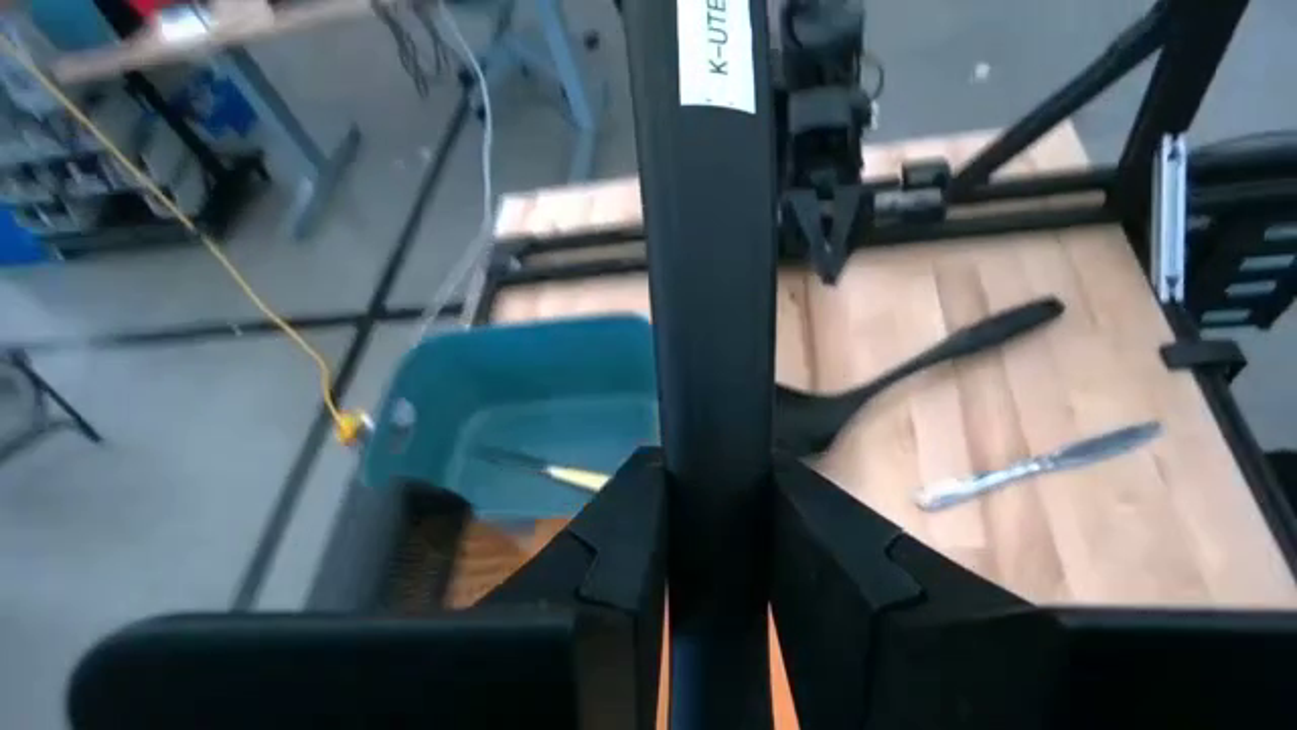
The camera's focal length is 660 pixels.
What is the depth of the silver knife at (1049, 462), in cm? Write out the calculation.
True size ~ 21.9 cm
Opposite edges: (917, 502), (1159, 430)
Apparent size = sqrt((1159 - 917)**2 + (502 - 430)**2) = 252 px
Depth = focal length * true size / apparent size = 660 * 21.9 / 252 = 57.4 cm
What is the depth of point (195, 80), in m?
2.729
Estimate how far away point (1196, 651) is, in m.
0.035
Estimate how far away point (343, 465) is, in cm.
187.6
